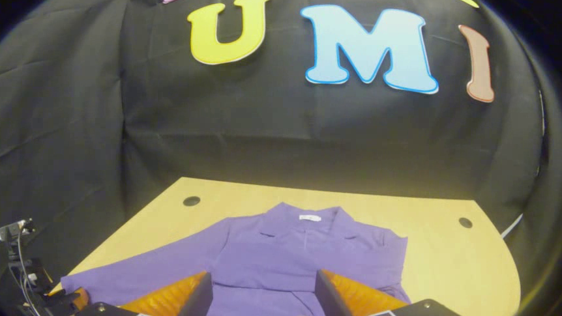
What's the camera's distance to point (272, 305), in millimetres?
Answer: 250 mm
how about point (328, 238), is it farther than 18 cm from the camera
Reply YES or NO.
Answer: YES
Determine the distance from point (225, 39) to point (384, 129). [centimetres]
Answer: 56.0 cm
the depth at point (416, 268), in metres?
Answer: 0.311 m
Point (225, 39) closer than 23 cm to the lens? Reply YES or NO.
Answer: NO
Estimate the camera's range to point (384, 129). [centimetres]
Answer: 51.6 cm
